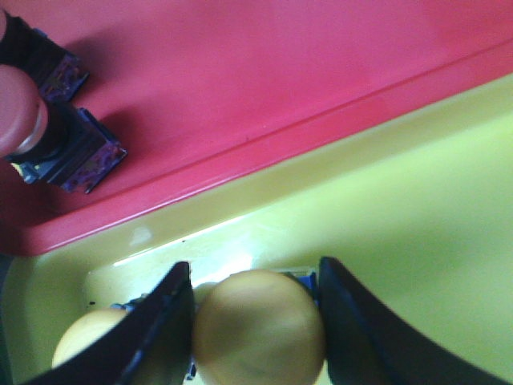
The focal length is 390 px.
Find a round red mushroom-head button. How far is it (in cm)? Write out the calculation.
Position in the image: (24, 114)
Opposite edges: (23, 72), (23, 151)
Size in pixels = 151 - 72 = 79 px
Real size ≈ 3.1 cm
Distance = focal length · real size / size in pixels = 390 · 3.1 / 79 = 15.3 cm
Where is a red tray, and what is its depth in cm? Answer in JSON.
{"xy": [214, 91], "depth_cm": 22.8}
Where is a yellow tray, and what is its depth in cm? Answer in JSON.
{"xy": [406, 198], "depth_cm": 20.5}
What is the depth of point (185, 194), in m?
0.19
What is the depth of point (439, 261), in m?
0.20
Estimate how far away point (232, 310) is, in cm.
10.4
